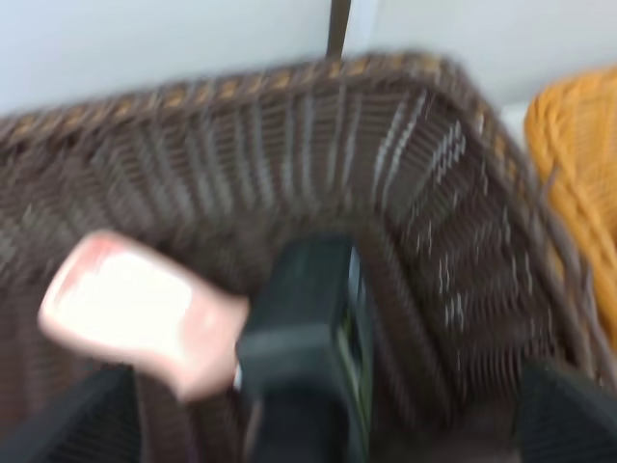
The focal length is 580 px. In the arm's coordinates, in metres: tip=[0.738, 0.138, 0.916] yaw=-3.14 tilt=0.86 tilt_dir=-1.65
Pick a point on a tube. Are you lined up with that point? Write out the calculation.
Tube: pixel (136, 319)
Where the gripper would land if lowered vertically: (302, 426)
Offset right in the picture ≈ -0.076 m
Offset up in the picture ≈ 0.063 m
Picture right, in the arm's axes = (cos(yaw), sin(yaw)) = (cos(-3.14), sin(-3.14)) = (-1.000, -0.002)
Picture up, in the arm's axes = (-sin(yaw), cos(yaw)) = (0.002, -1.000)
Move = offset right × picture right + offset up × picture up = -0.076 × (-1.000, -0.002) + 0.063 × (0.002, -1.000) = (0.076, -0.063) m
Goal = tip + move = (0.738, 0.138) + (0.076, -0.063) = (0.814, 0.075) m
Distance to move = √(0.076² + (-0.063)²) = 0.099 m
Lined up (within 0.02 m)? 0.099 ≥ 0.02, so no
